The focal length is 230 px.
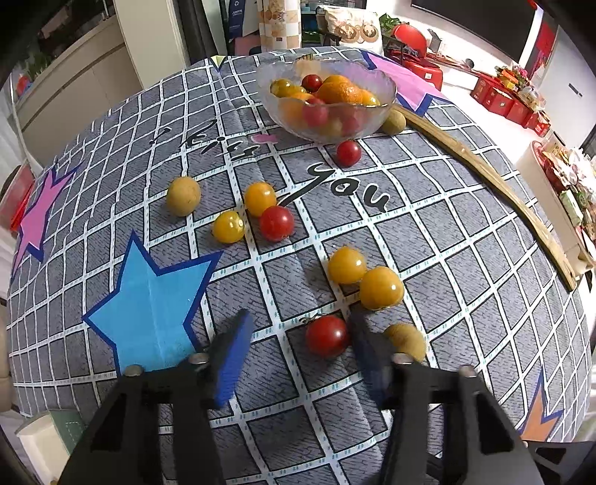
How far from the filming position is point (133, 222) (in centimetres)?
15.3

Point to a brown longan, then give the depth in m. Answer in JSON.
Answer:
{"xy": [407, 340], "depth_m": 0.098}

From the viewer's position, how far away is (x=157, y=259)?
14.0 centimetres

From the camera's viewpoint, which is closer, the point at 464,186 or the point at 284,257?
the point at 284,257

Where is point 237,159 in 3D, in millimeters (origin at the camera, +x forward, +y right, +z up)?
(173, -52, 78)

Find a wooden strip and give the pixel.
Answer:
[495, 179]

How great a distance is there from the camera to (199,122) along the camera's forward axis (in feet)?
0.667

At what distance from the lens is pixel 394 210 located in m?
0.156

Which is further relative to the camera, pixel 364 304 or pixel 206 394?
pixel 364 304

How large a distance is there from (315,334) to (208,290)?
2.78 inches

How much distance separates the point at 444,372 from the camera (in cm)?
6.6

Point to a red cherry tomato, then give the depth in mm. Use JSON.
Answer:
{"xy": [327, 336], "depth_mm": 105}

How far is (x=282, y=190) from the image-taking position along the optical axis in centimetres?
16.0

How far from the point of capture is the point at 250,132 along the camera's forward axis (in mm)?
191

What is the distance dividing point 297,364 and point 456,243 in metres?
0.141

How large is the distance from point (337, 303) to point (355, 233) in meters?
0.047

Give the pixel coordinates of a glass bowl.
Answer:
[384,103]

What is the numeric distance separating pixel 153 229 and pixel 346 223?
144 mm

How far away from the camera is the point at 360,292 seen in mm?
121

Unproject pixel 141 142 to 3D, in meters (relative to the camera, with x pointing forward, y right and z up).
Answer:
(0.200, -0.189, 0.133)
